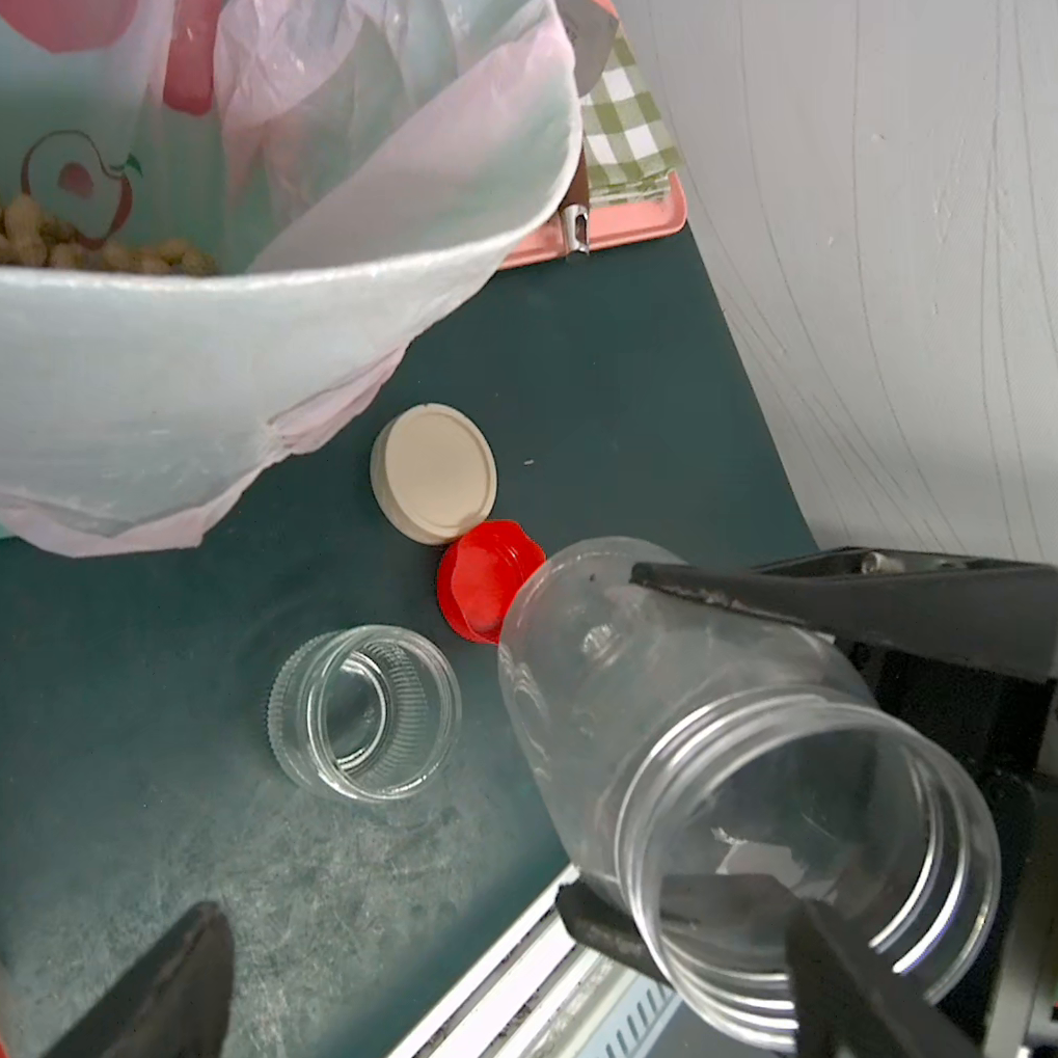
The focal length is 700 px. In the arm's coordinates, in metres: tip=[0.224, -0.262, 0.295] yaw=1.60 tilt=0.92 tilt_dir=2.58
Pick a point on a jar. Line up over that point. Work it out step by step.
Jar: pixel (715, 752)
Spot straight below the gripper: (139, 811)
Gap right in the image ≈ 0.040 m
Gap up in the image ≈ 0.024 m
Image right, in the arm's axes = (cos(yaw), sin(yaw)) = (cos(1.60), sin(1.60)) = (-0.029, 1.000)
Image up, in the arm's axes = (-sin(yaw), cos(yaw)) = (-1.000, -0.029)
Move = gap right · image right + gap up · image up = 0.040 · (-0.029, 1.000) + 0.024 · (-1.000, -0.029) = (-0.025, 0.039) m
New position = tip + move = (0.224, -0.262) + (-0.025, 0.039) = (0.199, -0.223) m
Distance to move = √((-0.025)² + 0.039²) = 0.046 m
Already lined up (within 0.02 m)? 0.046 ≥ 0.02, so no
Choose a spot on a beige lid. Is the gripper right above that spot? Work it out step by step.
Beige lid: pixel (431, 454)
Spot straight below the gripper: (139, 811)
Gap right in the image ≈ 0.134 m
Gap up in the image ≈ 0.187 m
Image right, in the arm's axes = (cos(yaw), sin(yaw)) = (cos(1.60), sin(1.60)) = (-0.029, 1.000)
Image up, in the arm's axes = (-sin(yaw), cos(yaw)) = (-1.000, -0.029)
Move = gap right · image right + gap up · image up = 0.134 · (-0.029, 1.000) + 0.187 · (-1.000, -0.029) = (-0.191, 0.129) m
New position = tip + move = (0.224, -0.262) + (-0.191, 0.129) = (0.033, -0.133) m
Distance to move = √((-0.191)² + 0.129²) = 0.230 m
Lined up (within 0.02 m)? 0.230 ≥ 0.02, so no
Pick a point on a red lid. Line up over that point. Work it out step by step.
Red lid: pixel (493, 558)
Spot straight below the gripper: (139, 811)
Gap right in the image ≈ 0.179 m
Gap up in the image ≈ 0.133 m
Image right, in the arm's axes = (cos(yaw), sin(yaw)) = (cos(1.60), sin(1.60)) = (-0.029, 1.000)
Image up, in the arm's axes = (-sin(yaw), cos(yaw)) = (-1.000, -0.029)
Move = gap right · image right + gap up · image up = 0.179 · (-0.029, 1.000) + 0.133 · (-1.000, -0.029) = (-0.138, 0.175) m
New position = tip + move = (0.224, -0.262) + (-0.138, 0.175) = (0.086, -0.087) m
Distance to move = √((-0.138)² + 0.175²) = 0.223 m
Already lined up (within 0.02 m)? 0.223 ≥ 0.02, so no
